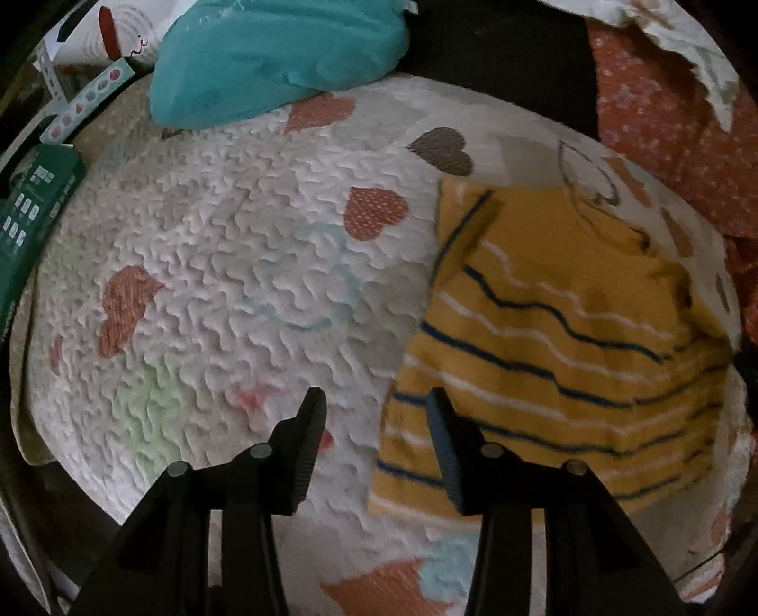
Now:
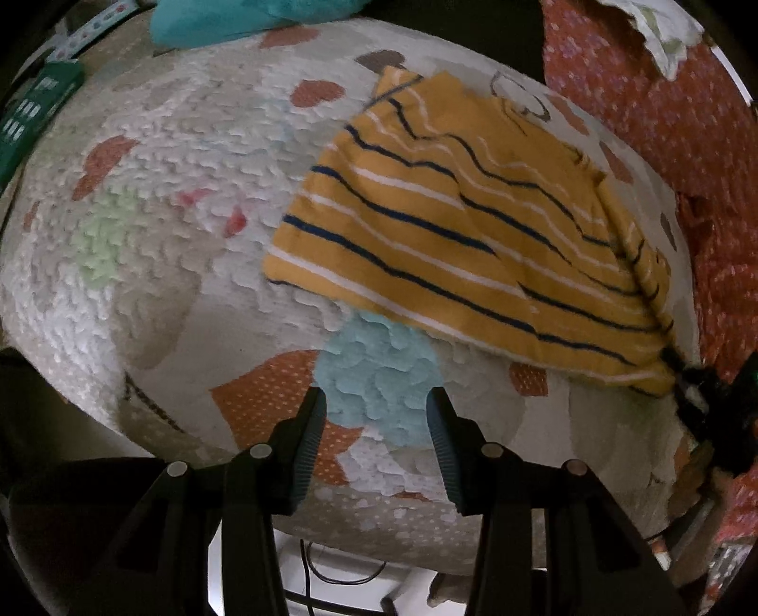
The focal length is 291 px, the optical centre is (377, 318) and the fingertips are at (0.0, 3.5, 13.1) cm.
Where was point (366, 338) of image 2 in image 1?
[466, 542]
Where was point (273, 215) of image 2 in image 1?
[362, 429]
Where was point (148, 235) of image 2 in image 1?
[213, 443]
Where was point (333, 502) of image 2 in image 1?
out of view
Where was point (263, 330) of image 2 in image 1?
[370, 547]
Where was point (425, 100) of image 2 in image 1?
[505, 250]
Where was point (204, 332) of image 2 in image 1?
[309, 547]
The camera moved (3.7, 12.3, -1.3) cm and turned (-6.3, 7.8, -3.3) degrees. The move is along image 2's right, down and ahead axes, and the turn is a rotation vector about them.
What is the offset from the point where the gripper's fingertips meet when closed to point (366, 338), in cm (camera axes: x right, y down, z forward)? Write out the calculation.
Match in image 1: (466, 542)
Lens distortion: too large to triangulate
Depth ≈ 18.0 cm
Right of the camera = (x − centre x) × depth / focal length = (366 − 377) × 18.0 / 291 = -0.7 cm
Down from the camera = (y − centre y) × depth / focal length = (338 − 318) × 18.0 / 291 = 1.2 cm
Offset = (right, down, depth) − fingertips = (-0.7, 1.2, 18.0) − (0.0, 3.5, 13.1) = (-0.7, -2.3, 4.9) cm
Between the fingers? no
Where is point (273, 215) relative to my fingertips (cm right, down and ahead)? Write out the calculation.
Match in image 1: (362, 429)
Lens distortion: too large to triangulate
Depth ≈ 19.0 cm
Right of the camera ≈ -7.4 cm
Down from the camera ≈ -7.4 cm
Offset = (right, down, depth) − fingertips = (-7.4, -7.4, 19.0) − (0.0, 3.5, 13.1) = (-7.4, -10.9, 5.9) cm
Between the fingers? no
